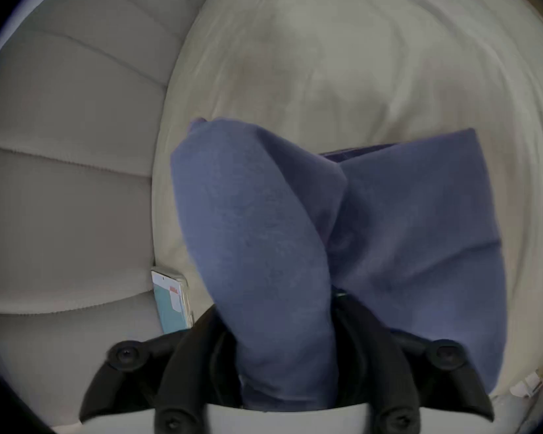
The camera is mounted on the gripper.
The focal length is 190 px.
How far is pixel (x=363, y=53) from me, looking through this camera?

11.2 cm

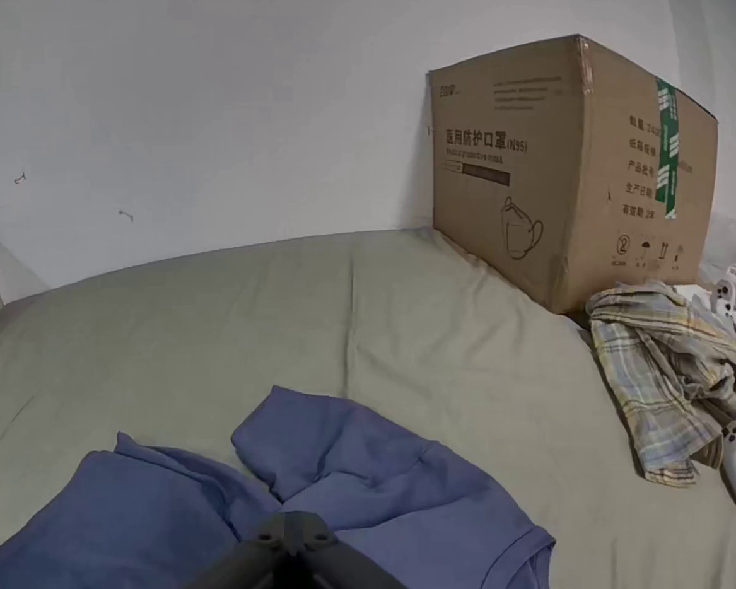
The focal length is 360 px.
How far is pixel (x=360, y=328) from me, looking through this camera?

54.7 cm

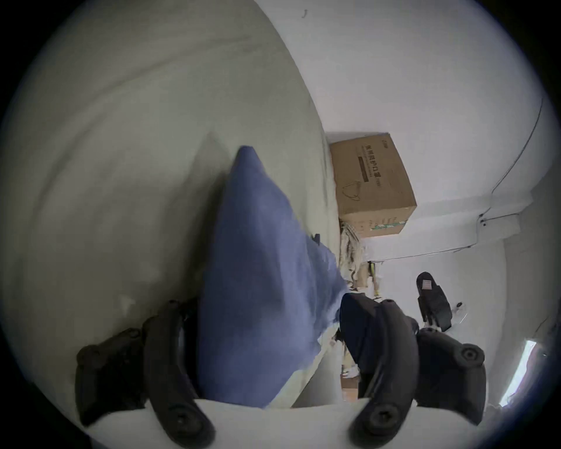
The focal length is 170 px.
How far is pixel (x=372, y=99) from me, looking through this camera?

71.8 cm

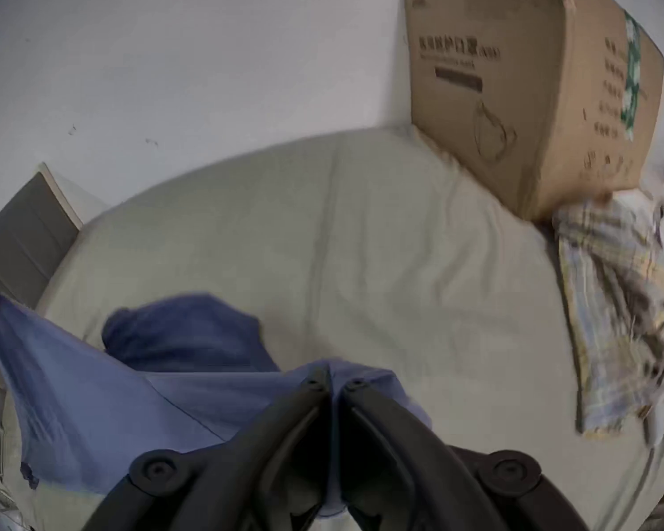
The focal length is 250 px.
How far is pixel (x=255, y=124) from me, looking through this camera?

72.4 cm

